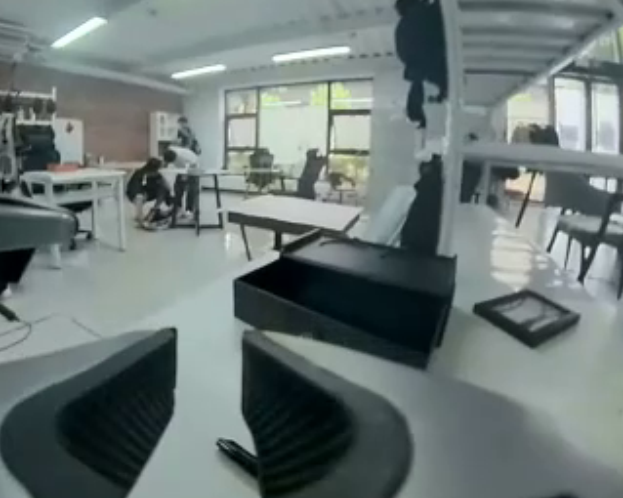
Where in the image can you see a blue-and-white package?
No blue-and-white package in this image.
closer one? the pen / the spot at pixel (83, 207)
pen
